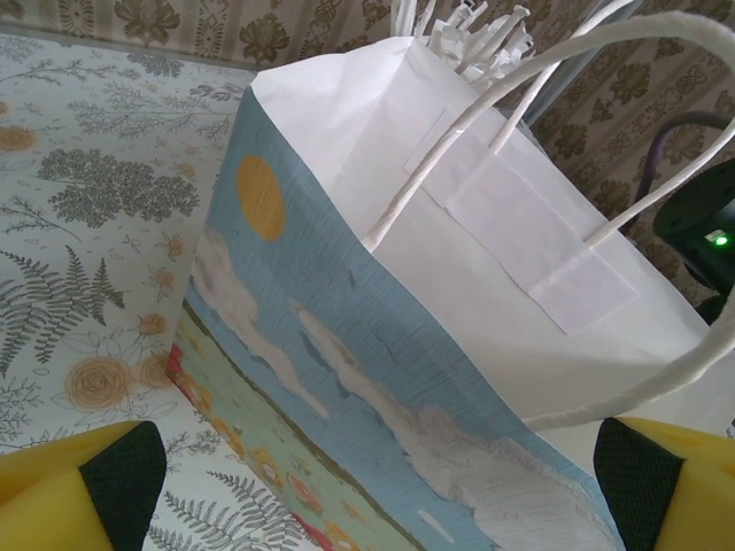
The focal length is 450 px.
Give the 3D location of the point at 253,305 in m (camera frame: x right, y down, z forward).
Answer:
(-0.051, 0.013, 0.193)

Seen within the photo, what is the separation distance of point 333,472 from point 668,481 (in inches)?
7.24

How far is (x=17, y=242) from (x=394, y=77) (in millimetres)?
320

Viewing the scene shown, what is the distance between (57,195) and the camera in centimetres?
37.9

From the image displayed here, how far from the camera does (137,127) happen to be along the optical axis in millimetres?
453

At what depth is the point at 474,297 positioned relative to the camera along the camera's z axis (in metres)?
0.26

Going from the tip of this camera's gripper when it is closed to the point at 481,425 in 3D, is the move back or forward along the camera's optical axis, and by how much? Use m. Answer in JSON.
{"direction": "forward", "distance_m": 0.039}

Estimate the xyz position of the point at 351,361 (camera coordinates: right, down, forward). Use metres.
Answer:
(-0.007, 0.031, 0.162)

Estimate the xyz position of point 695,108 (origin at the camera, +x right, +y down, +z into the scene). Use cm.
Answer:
(50.5, -26.2, 69.0)

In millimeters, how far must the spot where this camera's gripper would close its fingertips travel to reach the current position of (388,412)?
72

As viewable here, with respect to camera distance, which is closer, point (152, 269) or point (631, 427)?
point (631, 427)

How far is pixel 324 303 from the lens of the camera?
0.509 ft

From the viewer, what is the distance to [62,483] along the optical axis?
0.07 m

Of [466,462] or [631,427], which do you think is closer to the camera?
[631,427]

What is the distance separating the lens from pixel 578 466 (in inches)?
4.75

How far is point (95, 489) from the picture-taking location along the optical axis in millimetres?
73

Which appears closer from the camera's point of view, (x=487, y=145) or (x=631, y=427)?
(x=631, y=427)

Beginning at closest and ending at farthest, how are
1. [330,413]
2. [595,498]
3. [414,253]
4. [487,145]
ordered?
[595,498] → [330,413] → [487,145] → [414,253]

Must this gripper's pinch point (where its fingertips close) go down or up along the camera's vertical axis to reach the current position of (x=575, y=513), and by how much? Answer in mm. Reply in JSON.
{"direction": "down", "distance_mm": 37}

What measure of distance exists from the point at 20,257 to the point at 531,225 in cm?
36.9

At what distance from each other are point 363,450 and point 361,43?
0.62 metres

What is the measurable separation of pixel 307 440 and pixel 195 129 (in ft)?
1.28

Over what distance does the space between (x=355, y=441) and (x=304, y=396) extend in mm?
30

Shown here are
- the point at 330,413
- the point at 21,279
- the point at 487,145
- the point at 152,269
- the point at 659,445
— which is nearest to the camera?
the point at 659,445

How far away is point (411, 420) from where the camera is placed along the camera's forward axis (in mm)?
157

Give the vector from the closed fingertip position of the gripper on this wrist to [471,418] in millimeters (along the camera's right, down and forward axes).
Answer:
(28, 9, 41)

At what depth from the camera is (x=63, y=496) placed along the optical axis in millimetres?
66
